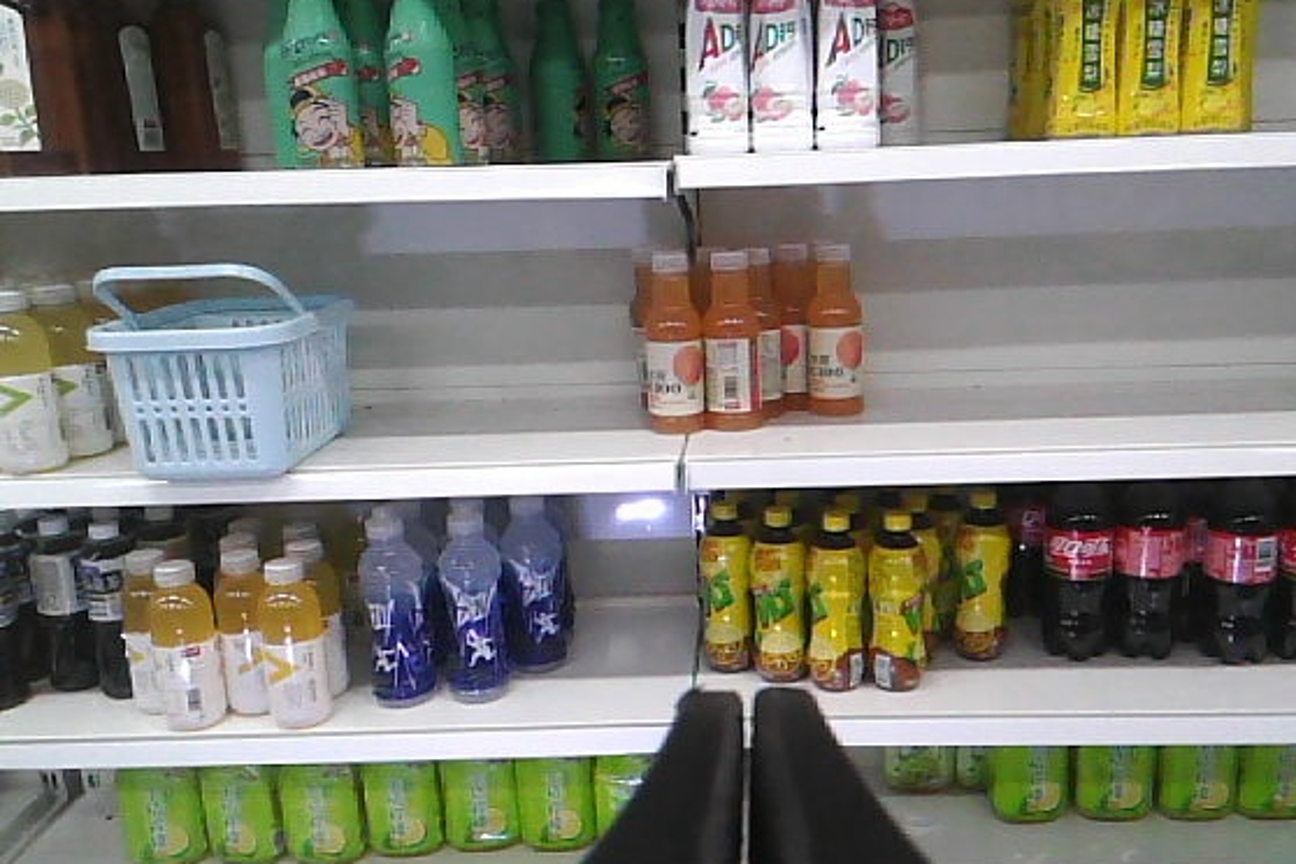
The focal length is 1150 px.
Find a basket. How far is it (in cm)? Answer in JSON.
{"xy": [221, 384], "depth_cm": 111.0}
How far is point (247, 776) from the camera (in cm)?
141.1
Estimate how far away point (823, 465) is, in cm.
116.0
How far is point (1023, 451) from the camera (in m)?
1.153
